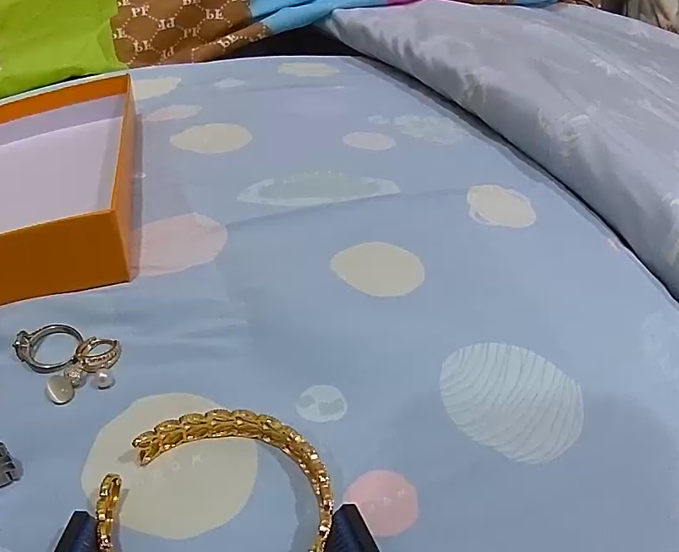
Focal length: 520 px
| farther item, the surface at (x=431, y=265) vs the surface at (x=45, y=423) | surface at (x=431, y=265) |
| farther item, the surface at (x=388, y=290) vs the surface at (x=478, y=242) | surface at (x=478, y=242) |
| distance camera to the surface at (x=533, y=490) (m) | 0.128 |
